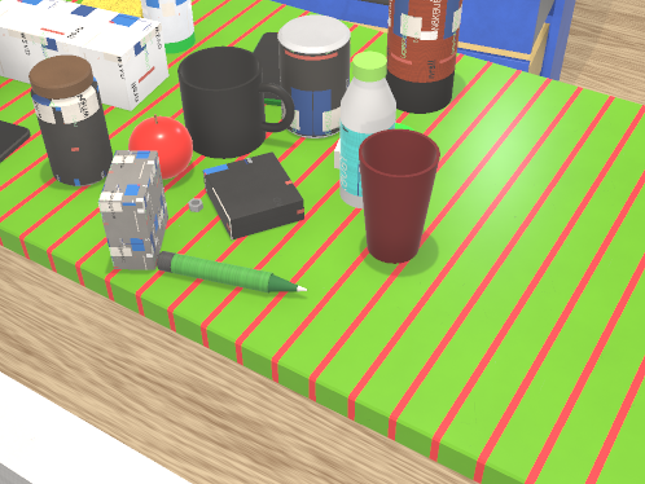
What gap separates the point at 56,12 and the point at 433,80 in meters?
0.444

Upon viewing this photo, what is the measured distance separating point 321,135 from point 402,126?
3.36 inches

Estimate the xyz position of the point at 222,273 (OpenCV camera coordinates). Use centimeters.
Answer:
(-8.9, 2.8, 76.7)

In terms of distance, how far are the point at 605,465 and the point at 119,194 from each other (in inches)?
17.48

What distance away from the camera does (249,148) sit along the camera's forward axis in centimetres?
92.0

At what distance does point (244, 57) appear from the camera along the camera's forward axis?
923 mm

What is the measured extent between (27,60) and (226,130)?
11.19 inches

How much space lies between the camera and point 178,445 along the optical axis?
1.479 metres

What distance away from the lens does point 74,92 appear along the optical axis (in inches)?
31.97

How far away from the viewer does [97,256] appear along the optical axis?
0.807m

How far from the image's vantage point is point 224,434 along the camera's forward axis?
4.910 ft

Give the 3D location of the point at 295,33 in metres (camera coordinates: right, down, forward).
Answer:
(-0.027, -0.212, 0.890)

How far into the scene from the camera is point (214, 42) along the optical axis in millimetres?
1097

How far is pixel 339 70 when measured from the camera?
2.933 ft

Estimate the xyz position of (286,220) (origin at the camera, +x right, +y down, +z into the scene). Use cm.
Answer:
(-3.4, -2.0, 83.4)

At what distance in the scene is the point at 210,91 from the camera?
33.92 inches
